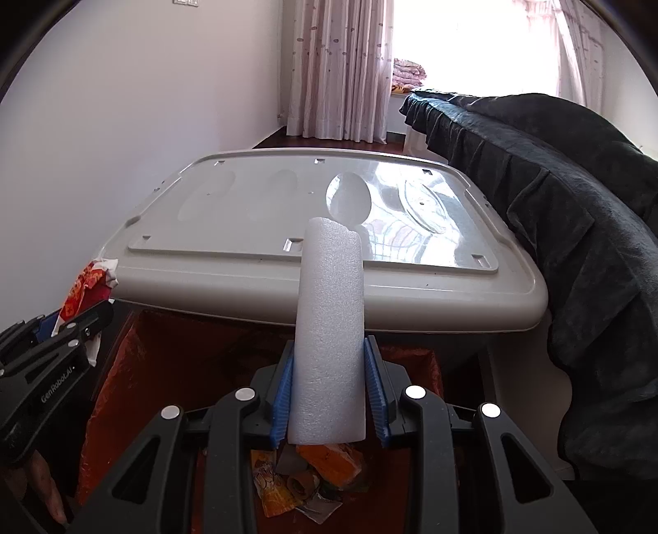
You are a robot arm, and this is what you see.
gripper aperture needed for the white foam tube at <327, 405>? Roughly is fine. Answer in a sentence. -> It measures about 3 cm.
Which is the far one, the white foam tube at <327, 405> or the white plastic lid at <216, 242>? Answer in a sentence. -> My answer is the white plastic lid.
